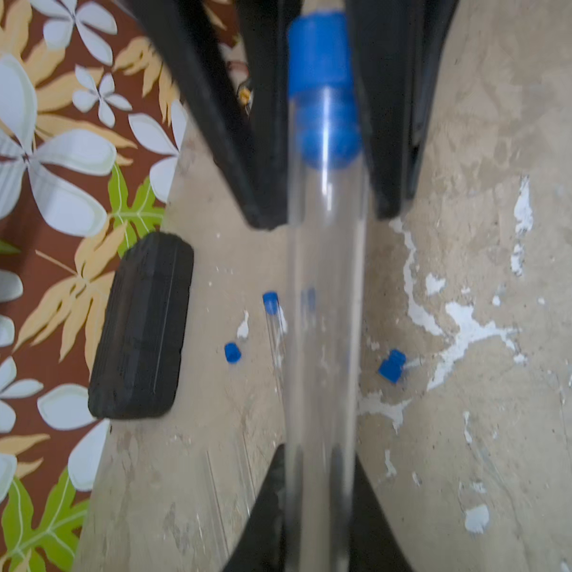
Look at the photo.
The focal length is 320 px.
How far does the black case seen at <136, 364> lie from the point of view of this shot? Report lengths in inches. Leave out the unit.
15.8
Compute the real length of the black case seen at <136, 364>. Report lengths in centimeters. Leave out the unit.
23.7
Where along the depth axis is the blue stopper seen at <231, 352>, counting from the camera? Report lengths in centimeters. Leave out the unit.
36.6
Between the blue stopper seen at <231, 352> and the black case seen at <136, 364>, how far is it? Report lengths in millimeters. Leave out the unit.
134
